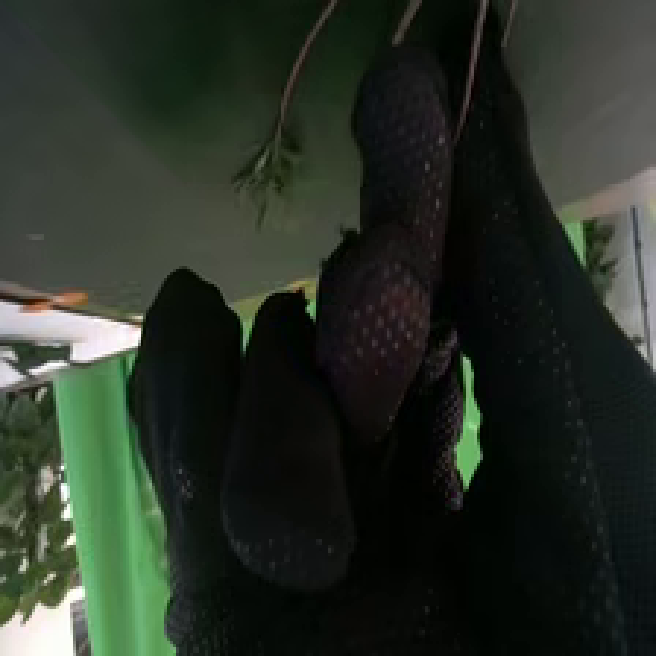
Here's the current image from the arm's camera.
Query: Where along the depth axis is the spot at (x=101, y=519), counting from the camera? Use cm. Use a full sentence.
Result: Relative to the camera, the spot at (x=101, y=519) sits at a depth of 119 cm.
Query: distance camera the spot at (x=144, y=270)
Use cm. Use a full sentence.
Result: In camera coordinates, the spot at (x=144, y=270) has a depth of 18 cm.
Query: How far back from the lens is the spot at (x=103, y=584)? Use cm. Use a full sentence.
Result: The estimated depth of the spot at (x=103, y=584) from the camera is 119 cm.
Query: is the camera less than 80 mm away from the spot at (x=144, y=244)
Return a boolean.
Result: False
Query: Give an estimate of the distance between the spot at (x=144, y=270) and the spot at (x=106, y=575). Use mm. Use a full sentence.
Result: From the spot at (x=144, y=270) to the spot at (x=106, y=575) it is 1346 mm.
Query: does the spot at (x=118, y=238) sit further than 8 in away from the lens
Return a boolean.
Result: False
